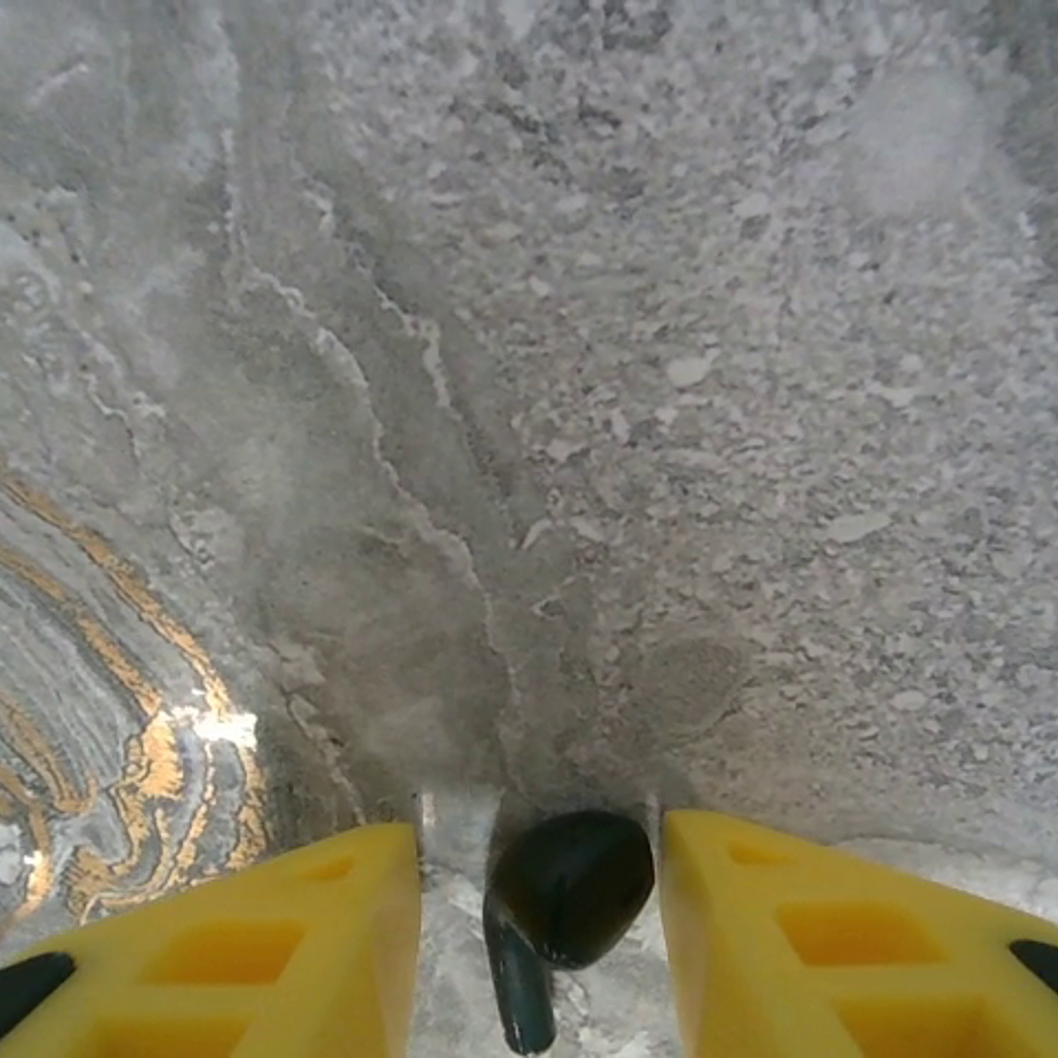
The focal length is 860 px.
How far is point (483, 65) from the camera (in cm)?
7.2
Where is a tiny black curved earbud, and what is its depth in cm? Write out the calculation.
Location: (567, 887)
Edge pixels: (490, 880), (602, 954)
Apparent span = √((602 − 490)² + (954 − 880)²) = 134 px
Real span ≈ 1.4 cm
Distance from the camera = focal length × real span / apparent span = 860 × 1.4 / 134 = 9.0 cm
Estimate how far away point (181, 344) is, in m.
0.079
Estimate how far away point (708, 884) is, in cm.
7.3
